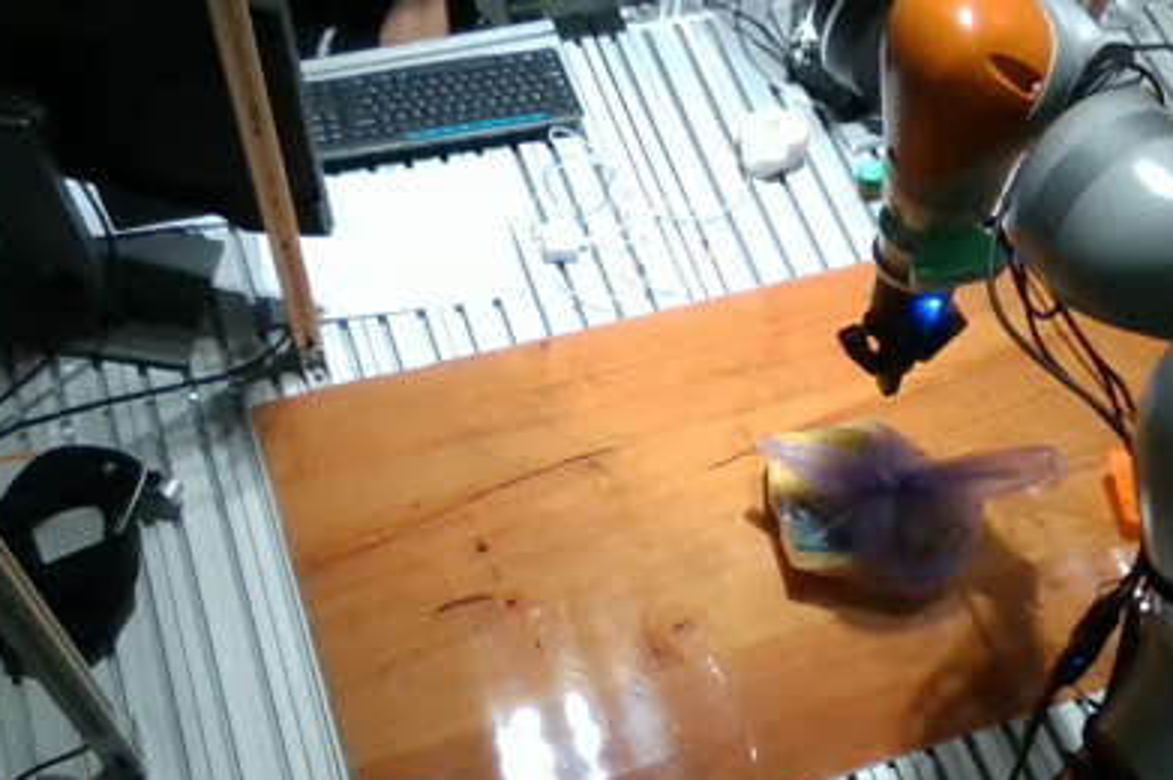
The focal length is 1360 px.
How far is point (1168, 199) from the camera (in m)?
0.849
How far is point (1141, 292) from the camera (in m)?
0.870
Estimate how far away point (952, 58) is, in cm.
97.3
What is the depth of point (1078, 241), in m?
0.878
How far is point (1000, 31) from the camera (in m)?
0.970
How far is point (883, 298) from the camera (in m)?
1.224
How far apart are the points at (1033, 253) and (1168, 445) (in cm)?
21.3
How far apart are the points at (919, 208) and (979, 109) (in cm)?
11.9
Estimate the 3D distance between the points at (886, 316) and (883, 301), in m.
0.020
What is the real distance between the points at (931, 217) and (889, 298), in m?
0.119
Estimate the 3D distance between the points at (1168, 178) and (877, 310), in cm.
40.8
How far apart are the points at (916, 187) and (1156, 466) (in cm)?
39.8
